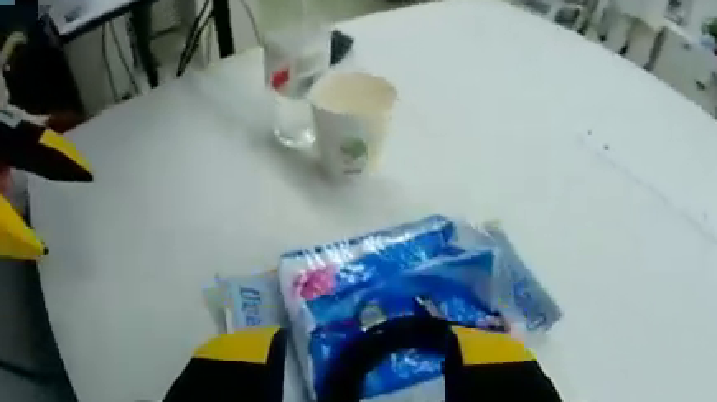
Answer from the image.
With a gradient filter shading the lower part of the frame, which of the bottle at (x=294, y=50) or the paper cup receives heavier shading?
the paper cup

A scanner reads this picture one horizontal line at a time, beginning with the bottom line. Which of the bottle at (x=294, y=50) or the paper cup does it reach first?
the paper cup

